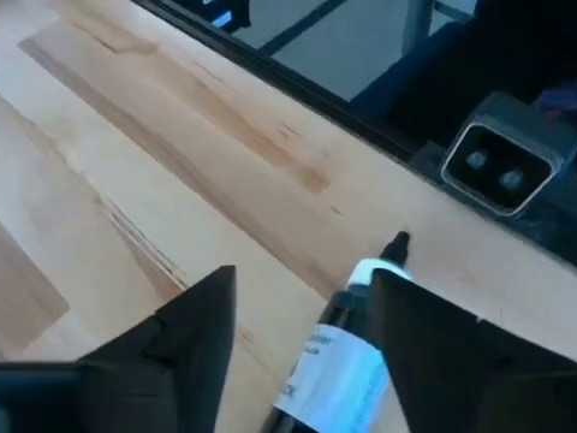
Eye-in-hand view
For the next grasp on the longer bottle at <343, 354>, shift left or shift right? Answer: Easy: right.
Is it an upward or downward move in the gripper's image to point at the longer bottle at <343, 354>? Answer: Move down in the image.
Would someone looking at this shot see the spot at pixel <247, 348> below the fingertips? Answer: Yes.
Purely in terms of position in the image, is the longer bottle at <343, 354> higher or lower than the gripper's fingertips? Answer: The longer bottle at <343, 354> is lower in the image.
